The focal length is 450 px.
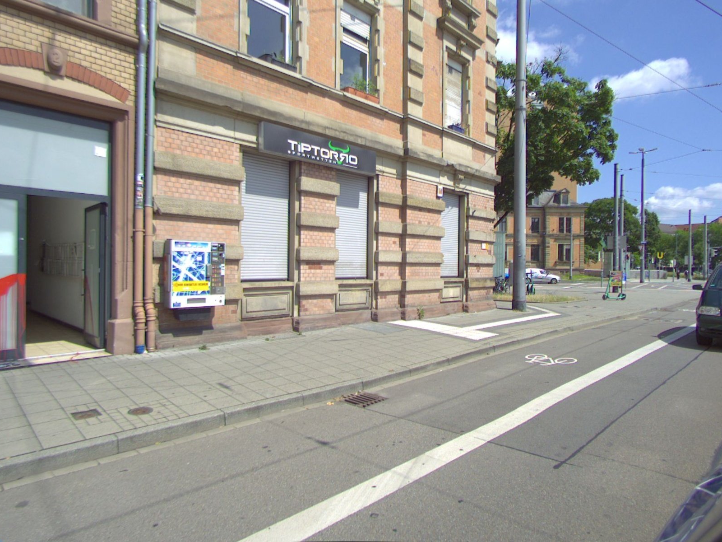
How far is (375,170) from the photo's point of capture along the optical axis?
398 inches

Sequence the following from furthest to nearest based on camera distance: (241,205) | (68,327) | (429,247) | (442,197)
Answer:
(442,197)
(429,247)
(68,327)
(241,205)

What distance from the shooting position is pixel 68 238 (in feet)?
29.8

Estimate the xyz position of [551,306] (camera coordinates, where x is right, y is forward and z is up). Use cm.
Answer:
(648, 1548, -116)

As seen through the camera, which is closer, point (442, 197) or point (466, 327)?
point (466, 327)

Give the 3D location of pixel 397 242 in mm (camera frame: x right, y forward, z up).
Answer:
(899, 11055, 673)

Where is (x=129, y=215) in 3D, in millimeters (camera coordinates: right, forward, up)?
(-3458, 6604, 796)

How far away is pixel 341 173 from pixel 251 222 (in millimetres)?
2618

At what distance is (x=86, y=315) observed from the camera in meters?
7.34

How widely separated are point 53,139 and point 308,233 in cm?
448

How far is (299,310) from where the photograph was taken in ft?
29.5

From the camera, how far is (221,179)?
7697 mm

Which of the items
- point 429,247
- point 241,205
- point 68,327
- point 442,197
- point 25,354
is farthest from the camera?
point 442,197

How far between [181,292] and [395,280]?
5.40m

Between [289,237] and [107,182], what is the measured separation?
3.44 metres

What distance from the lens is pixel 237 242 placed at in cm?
791

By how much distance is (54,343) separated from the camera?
23.7ft

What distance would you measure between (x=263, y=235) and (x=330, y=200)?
168cm

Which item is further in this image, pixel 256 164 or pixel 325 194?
pixel 325 194

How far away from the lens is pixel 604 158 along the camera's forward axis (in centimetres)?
2250

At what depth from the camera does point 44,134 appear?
6.07 meters

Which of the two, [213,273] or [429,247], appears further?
[429,247]

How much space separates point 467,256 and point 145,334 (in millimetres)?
9132
